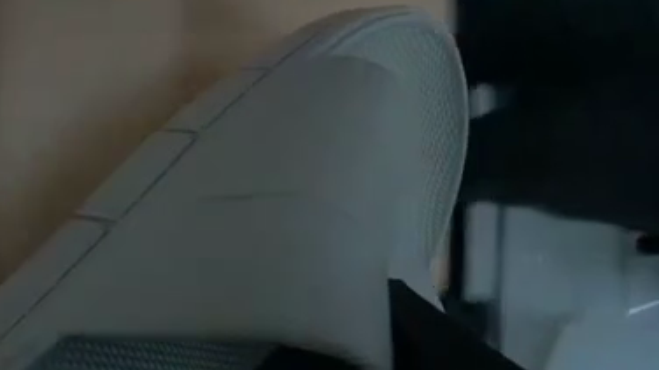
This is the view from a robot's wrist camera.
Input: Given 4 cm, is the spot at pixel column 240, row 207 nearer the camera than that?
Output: No
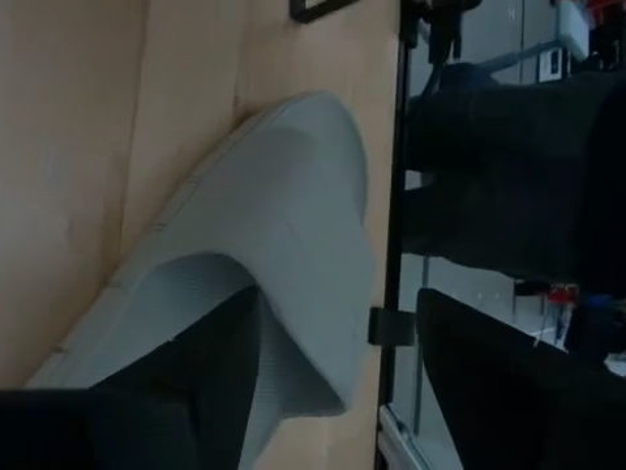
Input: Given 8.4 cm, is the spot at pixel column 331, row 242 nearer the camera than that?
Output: No
